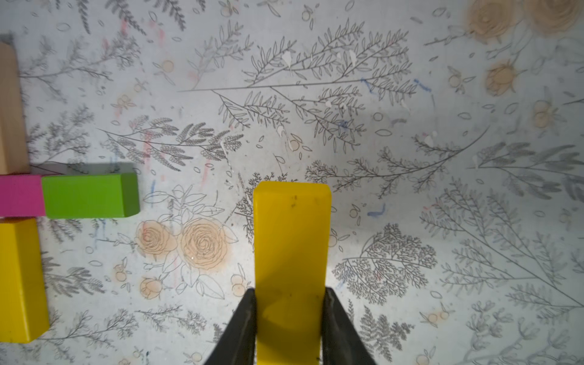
Out of the surface at (239, 130) and the surface at (235, 325), the one further from the camera is the surface at (239, 130).
Measured from the camera, the green block near (89, 196) is 14.7 cm away.
The distance between the lens and the surface at (393, 309) is 15.7 cm.
Looking through the camera, the surface at (396, 235) is about 15.2 cm away.
The image puts the surface at (399, 332) at a depth of 15.8 cm.
From the surface at (239, 130) to the surface at (235, 325) it is 11.7 cm.
The surface at (168, 290) lies at roughly 16.6 cm from the camera.
